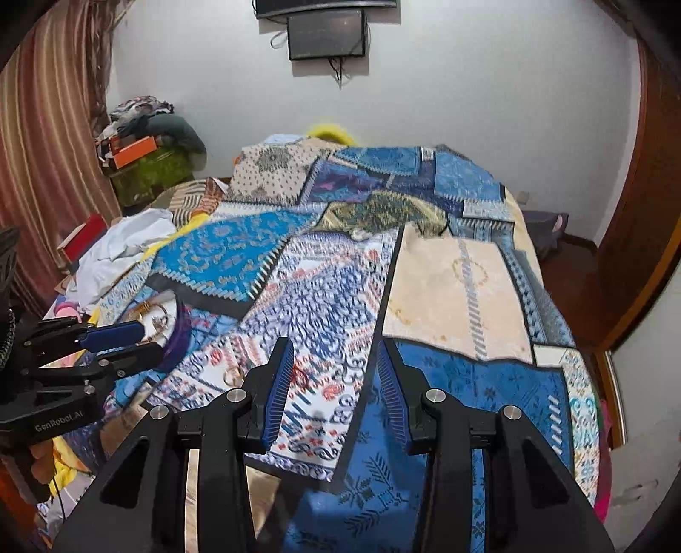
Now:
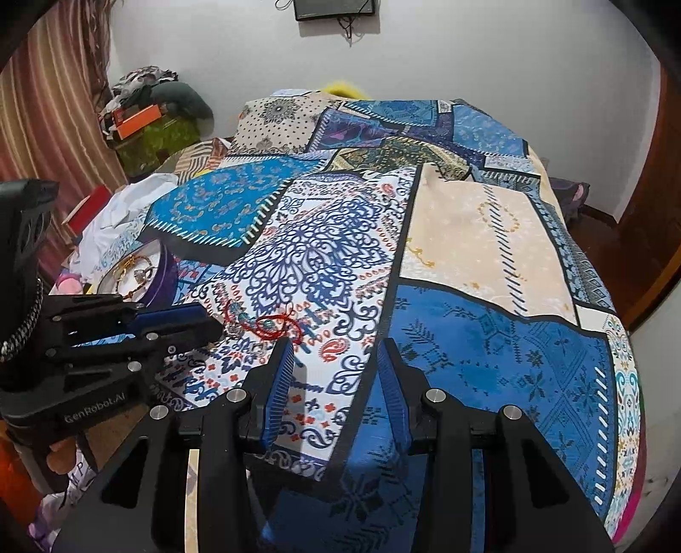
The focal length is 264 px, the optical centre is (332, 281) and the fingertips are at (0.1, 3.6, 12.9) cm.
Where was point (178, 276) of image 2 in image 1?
[191, 324]
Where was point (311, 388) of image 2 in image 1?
[318, 419]
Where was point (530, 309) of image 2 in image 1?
[489, 354]
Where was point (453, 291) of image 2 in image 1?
[424, 344]
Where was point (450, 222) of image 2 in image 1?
[426, 281]
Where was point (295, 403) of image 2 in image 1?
[307, 430]
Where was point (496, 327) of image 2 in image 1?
[458, 371]
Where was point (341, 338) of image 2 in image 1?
[337, 383]
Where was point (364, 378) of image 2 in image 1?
[356, 412]
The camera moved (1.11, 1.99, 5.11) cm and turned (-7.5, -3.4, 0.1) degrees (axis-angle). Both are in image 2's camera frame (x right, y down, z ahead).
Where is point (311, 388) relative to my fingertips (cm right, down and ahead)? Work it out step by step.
Match in image 1: (318, 419)
Lens distortion: significant, but it mostly cancels in the depth
Without the rotation = (318, 419) rotated by (7.5, 3.4, -0.1) degrees = (334, 377)
Disparity in x = 334 - 311 = 23 px
Pixels from centre = 334 - 332 = 2 px
Depth = (focal length × move right - pixels from centre × move ahead) / disparity = (264 × 1.11 - 2 × 5.11) / 23 = (293.04 - 10.22) / 23 = 282.82 / 23 = 12.3 cm
Right of the camera ≈ -1.0 cm
Down from the camera ≈ 5.3 cm
From the fingertips = (right, down, depth) - fingertips = (-1.0, 5.3, 12.3) - (0.1, 3.6, 12.9) = (-1.1, 1.7, -0.6) cm
Between the fingers? maybe
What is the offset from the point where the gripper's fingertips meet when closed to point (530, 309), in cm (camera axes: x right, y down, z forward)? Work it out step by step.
Match in image 1: (489, 354)
Lens distortion: too large to triangulate
Depth by eye ≈ 16.0 cm
Right of the camera ≈ 15.3 cm
Down from the camera ≈ 2.2 cm
From the fingertips = (right, down, depth) - fingertips = (15.3, 2.2, 16.0) - (0.1, 3.6, 12.9) = (15.2, -1.4, 3.1) cm
Between the fingers? no
